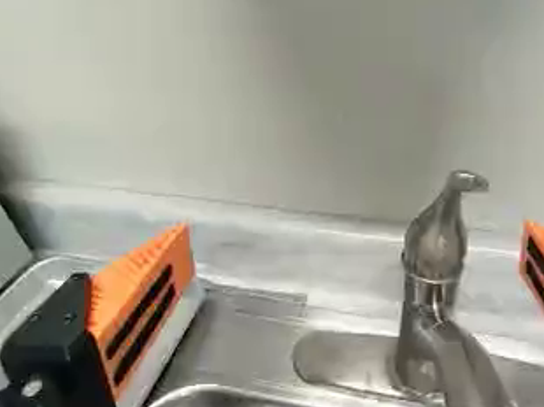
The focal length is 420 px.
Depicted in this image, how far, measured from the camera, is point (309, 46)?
34.9cm

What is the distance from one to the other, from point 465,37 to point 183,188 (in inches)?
14.07

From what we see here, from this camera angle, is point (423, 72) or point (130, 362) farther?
point (423, 72)

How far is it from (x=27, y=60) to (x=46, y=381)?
0.45m

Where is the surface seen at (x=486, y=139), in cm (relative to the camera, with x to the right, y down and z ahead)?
(19.3, -5.6, 34.7)

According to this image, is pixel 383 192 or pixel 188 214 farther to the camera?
pixel 188 214

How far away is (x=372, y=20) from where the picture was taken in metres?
0.31

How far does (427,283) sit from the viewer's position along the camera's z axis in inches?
12.17

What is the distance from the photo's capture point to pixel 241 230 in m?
0.50

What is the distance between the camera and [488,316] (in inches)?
17.36

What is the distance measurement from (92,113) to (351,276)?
337mm

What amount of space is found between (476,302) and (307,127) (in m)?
0.26

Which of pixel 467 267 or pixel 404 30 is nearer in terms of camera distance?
pixel 404 30

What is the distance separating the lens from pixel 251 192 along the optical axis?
49.1 cm

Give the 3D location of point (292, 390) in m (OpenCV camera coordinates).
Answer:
(0.023, 0.177, 0.436)

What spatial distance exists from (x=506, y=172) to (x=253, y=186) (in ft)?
0.88

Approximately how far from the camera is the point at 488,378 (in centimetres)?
20.7

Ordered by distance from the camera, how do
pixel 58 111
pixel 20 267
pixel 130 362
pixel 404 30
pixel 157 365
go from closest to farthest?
pixel 130 362 → pixel 404 30 → pixel 157 365 → pixel 58 111 → pixel 20 267

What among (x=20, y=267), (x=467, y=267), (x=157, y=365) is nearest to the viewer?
(x=467, y=267)

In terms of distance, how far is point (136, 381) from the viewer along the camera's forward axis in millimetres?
466

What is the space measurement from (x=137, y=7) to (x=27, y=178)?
321 mm

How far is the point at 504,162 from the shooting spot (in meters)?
0.36

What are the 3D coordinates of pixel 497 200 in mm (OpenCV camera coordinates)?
(222, 0, 386)
